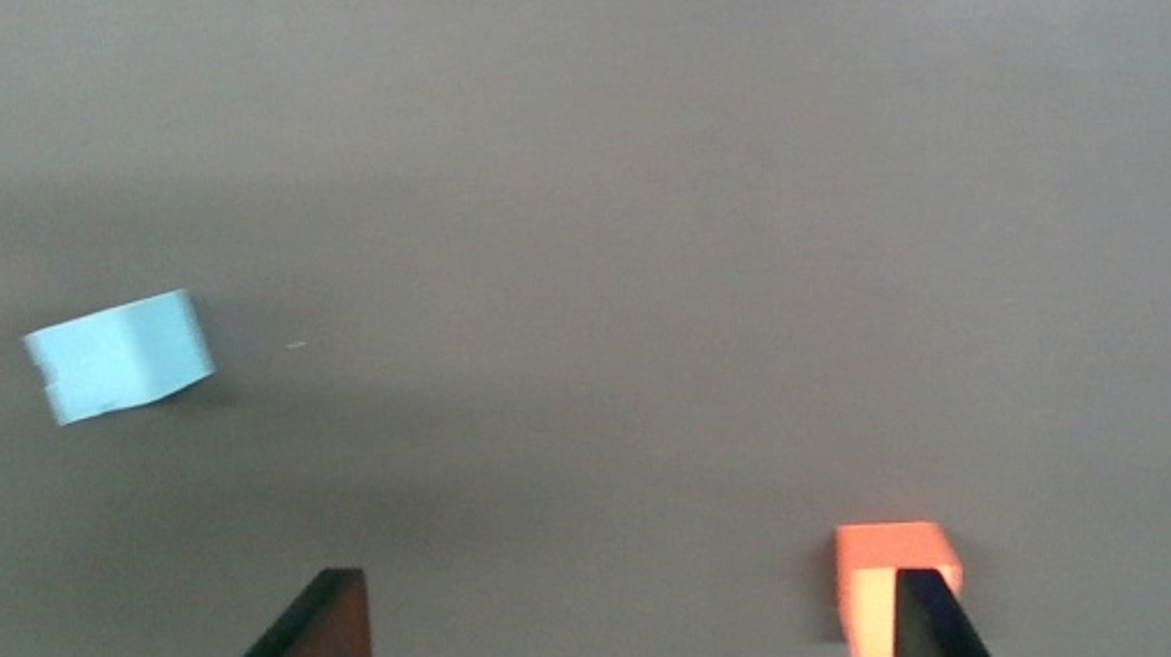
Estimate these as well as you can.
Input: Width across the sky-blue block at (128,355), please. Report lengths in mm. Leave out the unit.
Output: 58
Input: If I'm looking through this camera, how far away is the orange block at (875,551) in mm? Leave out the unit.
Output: 555
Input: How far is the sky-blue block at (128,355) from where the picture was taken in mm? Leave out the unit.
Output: 529
